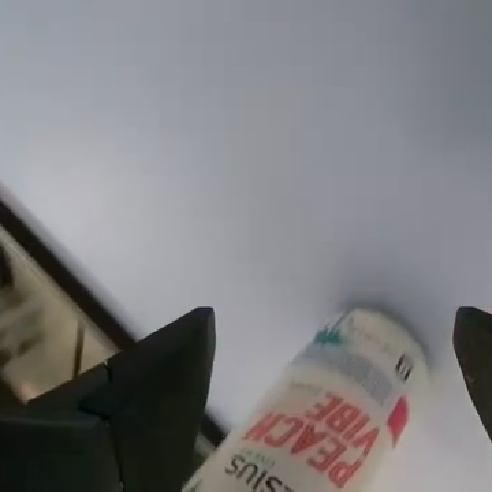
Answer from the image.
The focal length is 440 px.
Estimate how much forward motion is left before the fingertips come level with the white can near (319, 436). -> 0.030 metres
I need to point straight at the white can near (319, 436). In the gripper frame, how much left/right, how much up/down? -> 0.001 metres left; 0.063 metres down
